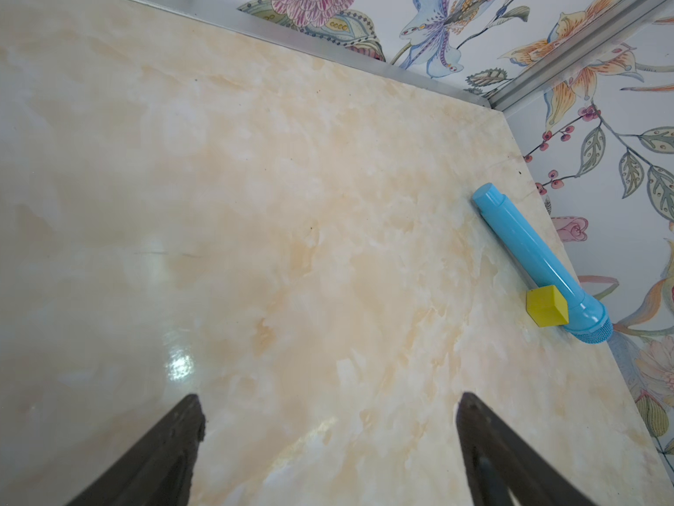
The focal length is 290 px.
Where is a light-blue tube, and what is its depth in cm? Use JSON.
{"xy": [525, 248], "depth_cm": 33.0}
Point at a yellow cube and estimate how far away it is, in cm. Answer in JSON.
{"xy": [545, 312], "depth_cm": 32.4}
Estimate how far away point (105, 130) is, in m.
0.136
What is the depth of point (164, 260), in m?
0.133
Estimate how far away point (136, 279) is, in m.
0.125
